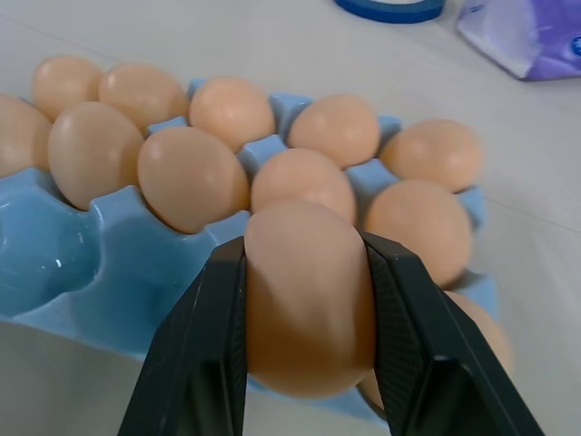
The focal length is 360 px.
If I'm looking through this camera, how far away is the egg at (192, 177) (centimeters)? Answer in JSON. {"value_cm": 12.8}
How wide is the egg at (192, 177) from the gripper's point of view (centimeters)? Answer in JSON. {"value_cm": 3.6}
